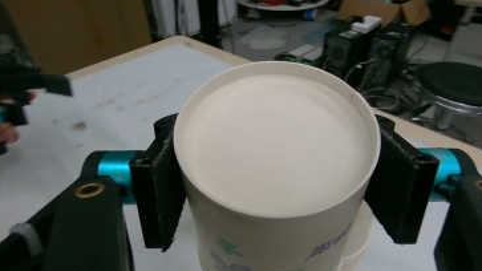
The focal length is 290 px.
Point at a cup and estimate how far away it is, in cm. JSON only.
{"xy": [276, 132], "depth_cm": 8.7}
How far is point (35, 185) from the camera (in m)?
0.39
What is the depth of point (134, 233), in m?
0.33
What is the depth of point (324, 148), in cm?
8.3
